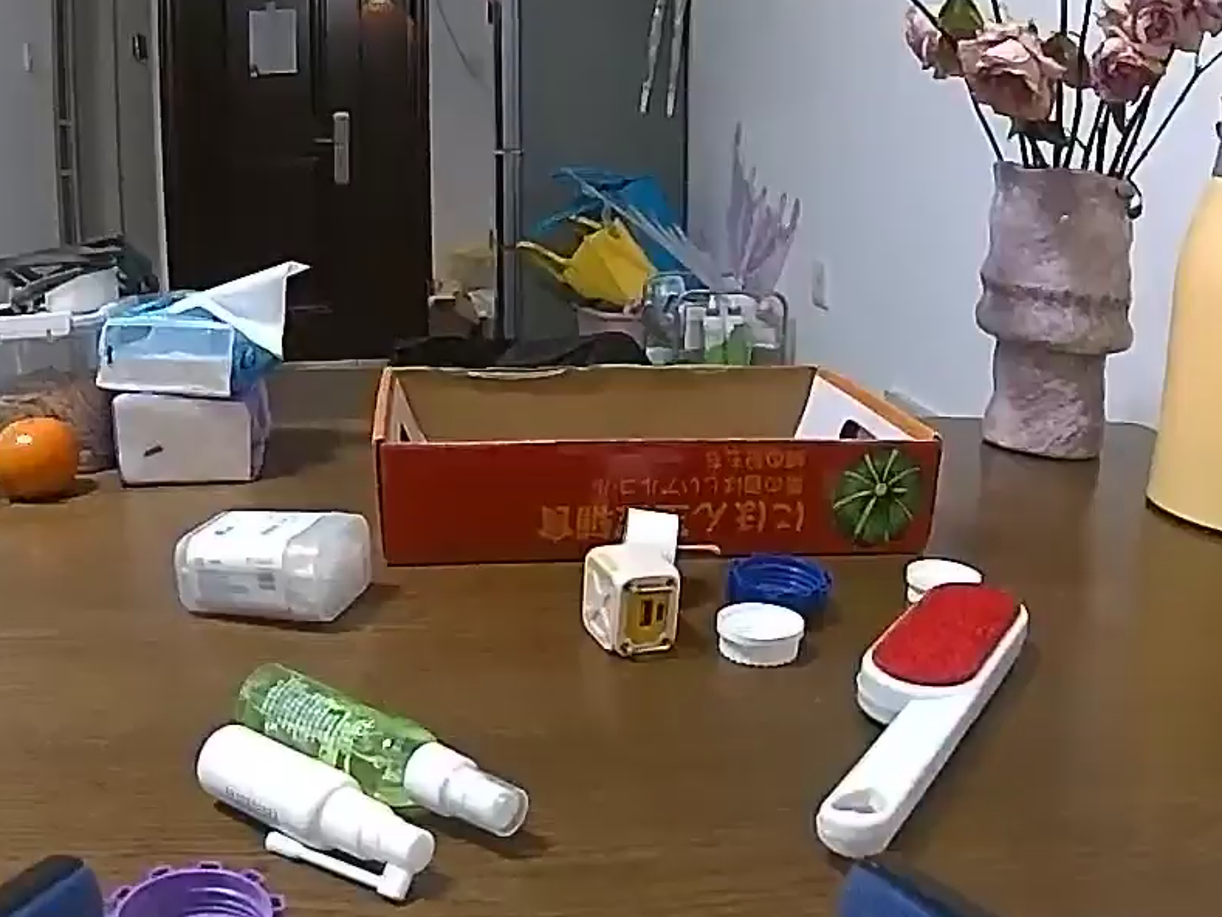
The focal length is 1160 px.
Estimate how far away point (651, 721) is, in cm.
48.0
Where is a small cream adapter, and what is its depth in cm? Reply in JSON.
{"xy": [631, 604], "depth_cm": 52.7}
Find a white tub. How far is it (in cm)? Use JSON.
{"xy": [271, 563], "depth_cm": 55.7}
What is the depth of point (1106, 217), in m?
0.791
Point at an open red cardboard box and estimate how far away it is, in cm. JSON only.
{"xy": [659, 460], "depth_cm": 63.1}
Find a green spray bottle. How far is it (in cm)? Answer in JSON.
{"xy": [369, 747], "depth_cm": 41.0}
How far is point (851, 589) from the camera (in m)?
0.614
